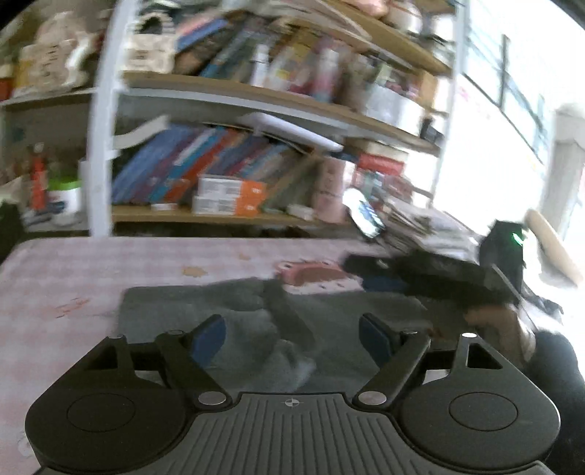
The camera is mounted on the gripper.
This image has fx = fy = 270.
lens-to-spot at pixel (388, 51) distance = 65.0cm
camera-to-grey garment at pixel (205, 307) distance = 24.1cm
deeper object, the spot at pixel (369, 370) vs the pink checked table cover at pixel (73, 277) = the pink checked table cover at pixel (73, 277)
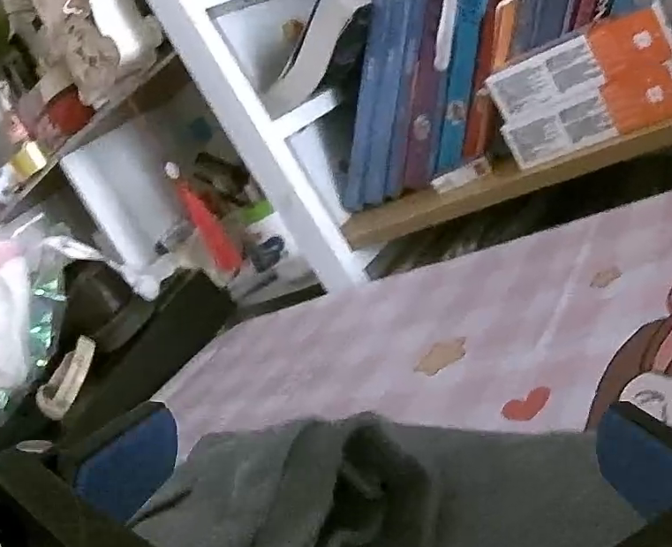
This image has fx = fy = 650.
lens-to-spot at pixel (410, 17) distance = 55.2cm
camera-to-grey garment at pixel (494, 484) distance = 23.2cm
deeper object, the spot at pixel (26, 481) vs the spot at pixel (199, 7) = the spot at pixel (199, 7)
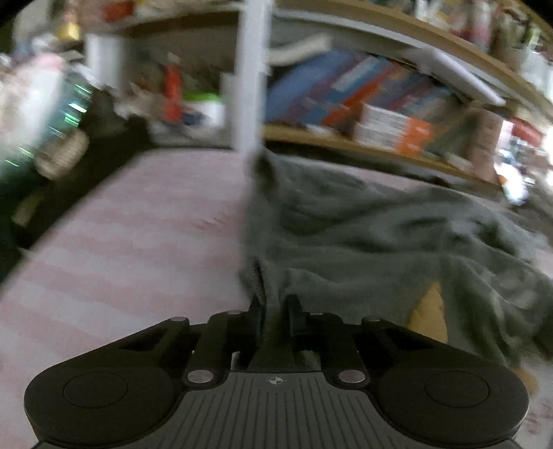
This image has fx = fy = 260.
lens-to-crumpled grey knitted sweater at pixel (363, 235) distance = 19.5cm
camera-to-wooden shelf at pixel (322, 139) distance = 46.3cm
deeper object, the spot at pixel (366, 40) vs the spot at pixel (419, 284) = the spot at pixel (366, 40)
